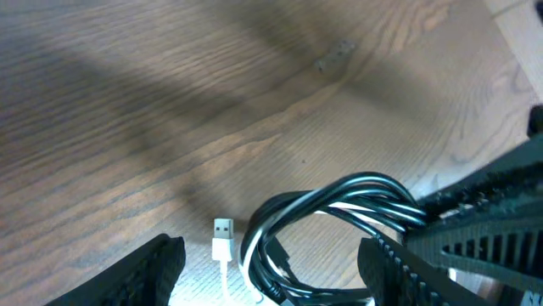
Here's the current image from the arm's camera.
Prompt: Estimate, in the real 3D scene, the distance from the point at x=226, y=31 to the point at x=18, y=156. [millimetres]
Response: About 213 millimetres.

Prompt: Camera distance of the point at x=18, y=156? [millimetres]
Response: About 196 millimetres.

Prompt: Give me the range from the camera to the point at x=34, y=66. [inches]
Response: About 8.3 inches.

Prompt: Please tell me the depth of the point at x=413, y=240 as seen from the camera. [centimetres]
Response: About 12.4 centimetres.

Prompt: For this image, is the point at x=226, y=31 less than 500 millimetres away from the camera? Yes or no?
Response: Yes.

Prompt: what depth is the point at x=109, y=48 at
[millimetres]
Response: About 239 millimetres.

